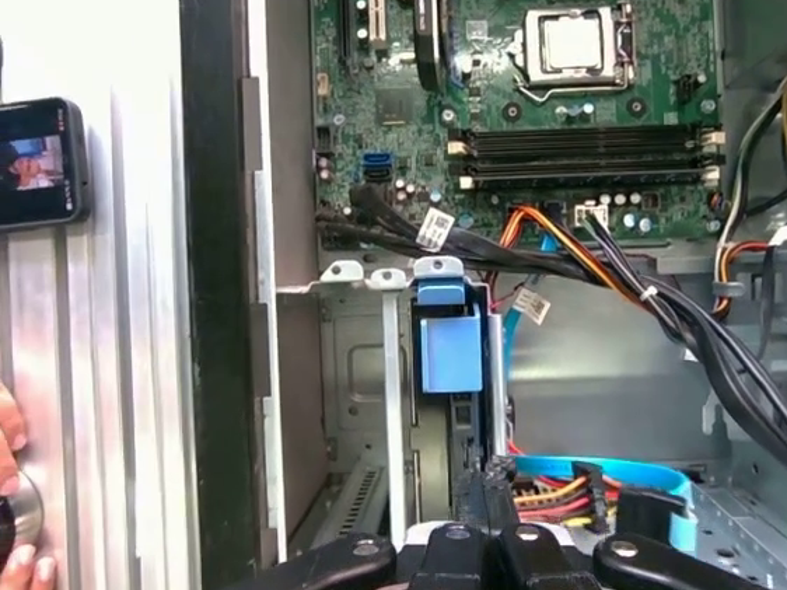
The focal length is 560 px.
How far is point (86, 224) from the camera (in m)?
0.357
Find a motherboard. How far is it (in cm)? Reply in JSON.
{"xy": [499, 70], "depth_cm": 33.5}
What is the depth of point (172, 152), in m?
0.355
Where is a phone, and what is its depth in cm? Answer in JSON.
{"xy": [45, 178], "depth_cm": 34.4}
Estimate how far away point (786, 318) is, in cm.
27.3
